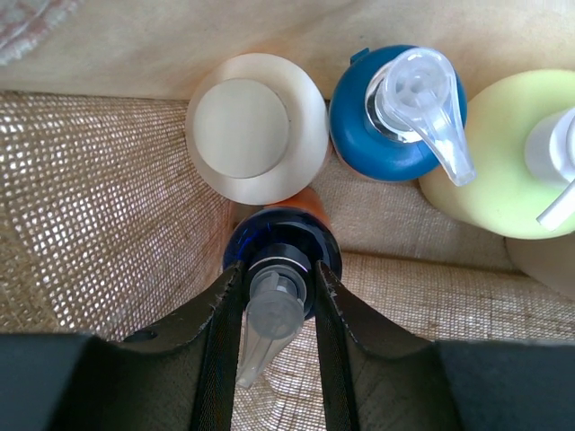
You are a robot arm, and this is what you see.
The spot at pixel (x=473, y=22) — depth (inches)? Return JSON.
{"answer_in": 6.2}
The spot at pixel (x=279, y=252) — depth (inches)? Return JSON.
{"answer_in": 5.1}
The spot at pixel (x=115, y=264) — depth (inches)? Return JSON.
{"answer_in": 4.4}
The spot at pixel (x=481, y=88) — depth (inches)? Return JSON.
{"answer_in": 7.6}
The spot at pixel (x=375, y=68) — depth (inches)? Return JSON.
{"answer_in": 5.4}
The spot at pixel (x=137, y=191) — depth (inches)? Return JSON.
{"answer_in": 5.0}
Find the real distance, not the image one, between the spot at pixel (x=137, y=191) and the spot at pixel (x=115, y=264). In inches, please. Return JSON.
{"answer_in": 1.1}
